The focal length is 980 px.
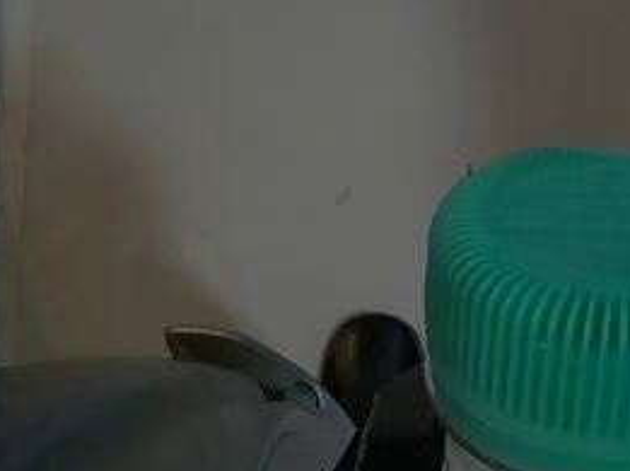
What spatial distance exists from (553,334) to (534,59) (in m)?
0.61

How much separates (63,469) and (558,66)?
0.51m

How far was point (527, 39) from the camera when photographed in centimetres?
64.7

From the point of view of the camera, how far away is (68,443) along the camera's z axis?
22.5cm

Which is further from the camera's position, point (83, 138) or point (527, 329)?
point (83, 138)

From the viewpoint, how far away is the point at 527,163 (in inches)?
3.01

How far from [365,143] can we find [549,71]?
0.438 feet

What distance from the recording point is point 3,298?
27.96 inches

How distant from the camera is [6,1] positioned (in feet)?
2.31

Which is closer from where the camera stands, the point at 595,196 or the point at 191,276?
the point at 595,196

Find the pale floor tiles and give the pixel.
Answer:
(445, 80)

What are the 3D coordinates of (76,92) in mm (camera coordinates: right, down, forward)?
(-158, -97, 697)

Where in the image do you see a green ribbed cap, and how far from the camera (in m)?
(611, 312), 0.062 m

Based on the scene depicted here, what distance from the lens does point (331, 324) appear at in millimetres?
673

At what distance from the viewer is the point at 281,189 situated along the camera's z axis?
676 millimetres

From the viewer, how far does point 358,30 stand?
2.180 ft

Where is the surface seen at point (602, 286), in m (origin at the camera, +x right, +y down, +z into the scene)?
(0.019, 0.003, 0.064)

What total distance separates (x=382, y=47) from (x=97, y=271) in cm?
24.5
